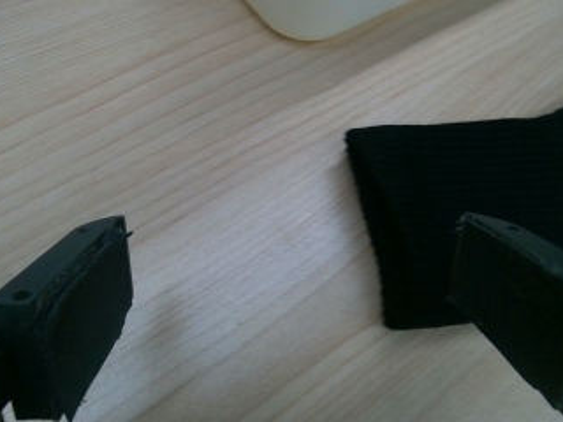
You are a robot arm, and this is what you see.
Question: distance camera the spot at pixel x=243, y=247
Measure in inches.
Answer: around 5 in

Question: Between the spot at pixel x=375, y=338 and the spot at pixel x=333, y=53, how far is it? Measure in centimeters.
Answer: around 13 cm

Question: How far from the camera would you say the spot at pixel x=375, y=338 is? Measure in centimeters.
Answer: around 13 cm

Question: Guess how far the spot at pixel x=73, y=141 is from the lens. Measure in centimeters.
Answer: around 15 cm

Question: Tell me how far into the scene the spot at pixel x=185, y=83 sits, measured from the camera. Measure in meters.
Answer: around 0.16 m

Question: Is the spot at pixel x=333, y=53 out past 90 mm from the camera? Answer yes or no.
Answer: yes

